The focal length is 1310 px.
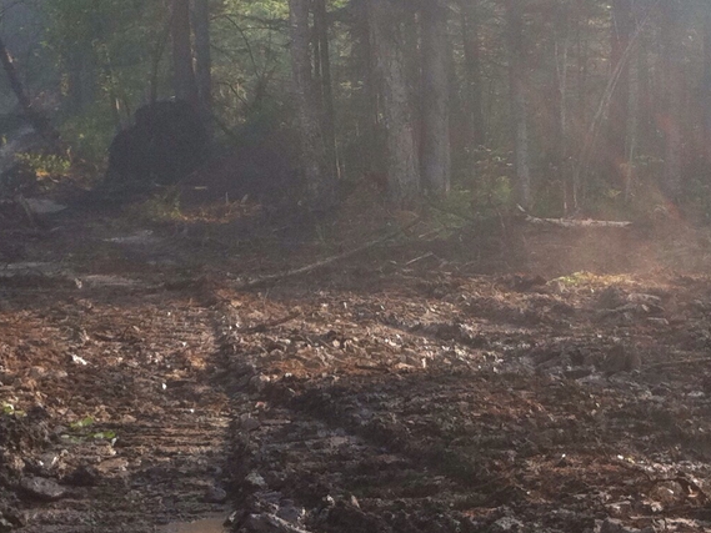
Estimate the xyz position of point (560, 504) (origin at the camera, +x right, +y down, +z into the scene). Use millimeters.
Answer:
(1130, 1310, 7356)

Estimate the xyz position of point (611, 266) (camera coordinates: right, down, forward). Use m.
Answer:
(3.84, -0.01, 19.75)

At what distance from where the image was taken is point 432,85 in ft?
84.1

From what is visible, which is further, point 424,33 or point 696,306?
point 424,33

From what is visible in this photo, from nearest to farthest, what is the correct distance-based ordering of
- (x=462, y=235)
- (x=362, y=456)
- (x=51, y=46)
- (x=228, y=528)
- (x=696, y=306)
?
(x=228, y=528) < (x=362, y=456) < (x=696, y=306) < (x=462, y=235) < (x=51, y=46)

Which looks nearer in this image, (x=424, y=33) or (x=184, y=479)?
(x=184, y=479)

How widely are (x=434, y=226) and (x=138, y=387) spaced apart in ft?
40.3

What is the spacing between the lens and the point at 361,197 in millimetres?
26515

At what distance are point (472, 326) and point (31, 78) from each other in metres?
45.0

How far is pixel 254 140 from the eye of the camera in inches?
1317

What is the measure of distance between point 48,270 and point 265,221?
7.07 metres

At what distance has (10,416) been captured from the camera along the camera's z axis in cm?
986

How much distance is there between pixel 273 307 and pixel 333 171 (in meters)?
11.6

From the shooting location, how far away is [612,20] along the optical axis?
26634 millimetres

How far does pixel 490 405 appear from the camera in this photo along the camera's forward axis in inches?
393

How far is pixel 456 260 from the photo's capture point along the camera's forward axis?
20806 millimetres

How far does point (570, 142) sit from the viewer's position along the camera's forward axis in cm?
2984

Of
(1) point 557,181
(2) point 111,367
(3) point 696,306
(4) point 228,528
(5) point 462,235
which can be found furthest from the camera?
(1) point 557,181

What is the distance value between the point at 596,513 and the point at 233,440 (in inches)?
126

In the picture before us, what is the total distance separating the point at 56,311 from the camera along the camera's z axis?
1594 centimetres

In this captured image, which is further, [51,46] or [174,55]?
[51,46]

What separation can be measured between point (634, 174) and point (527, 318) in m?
12.5

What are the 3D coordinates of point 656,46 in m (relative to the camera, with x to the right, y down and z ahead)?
(6.88, -5.03, 29.75)
